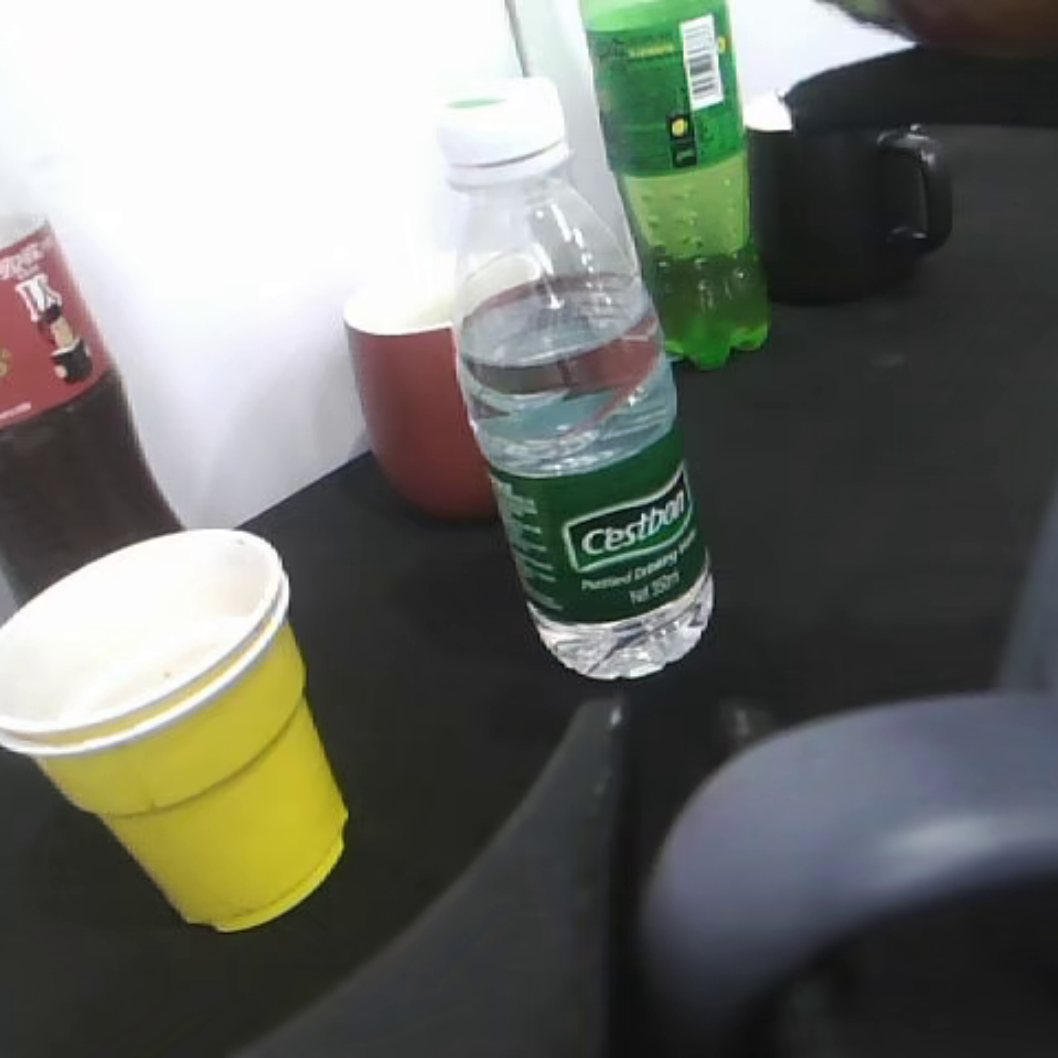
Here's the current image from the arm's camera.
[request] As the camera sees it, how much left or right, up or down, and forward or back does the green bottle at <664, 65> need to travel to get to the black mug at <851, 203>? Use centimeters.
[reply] right 8.3 cm, down 3.5 cm, forward 6.5 cm
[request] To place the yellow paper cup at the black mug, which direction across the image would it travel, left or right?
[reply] right
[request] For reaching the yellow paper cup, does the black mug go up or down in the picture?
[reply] down
